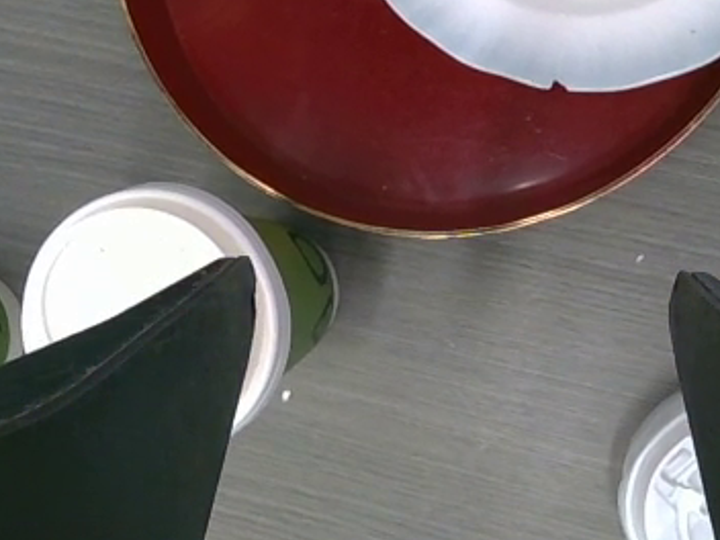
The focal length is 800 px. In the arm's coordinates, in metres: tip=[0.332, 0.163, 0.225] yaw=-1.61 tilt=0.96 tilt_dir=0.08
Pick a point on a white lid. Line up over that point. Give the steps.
White lid: at (663, 502)
Where the gripper would land: (544, 269)
Error right in the image ≈ 0.050 m
Error up in the image ≈ -0.089 m
Image right, in the arm's axes = (cos(yaw), sin(yaw)) = (cos(-1.61), sin(-1.61)) = (-0.039, -0.999)
Image up, in the arm's axes = (-sin(yaw), cos(yaw)) = (0.999, -0.039)
Move = error right * image right + error up * image up = 0.050 * (-0.039, -0.999) + (-0.089) * (0.999, -0.039) = (-0.091, -0.046) m
New position = tip + move = (0.332, 0.163) + (-0.091, -0.046) = (0.241, 0.117) m
Length of the move = sqrt((-0.091)^2 + (-0.046)^2) = 0.102 m
Lined up to begin with (within 0.02 m)? 0.102 >= 0.02, so no
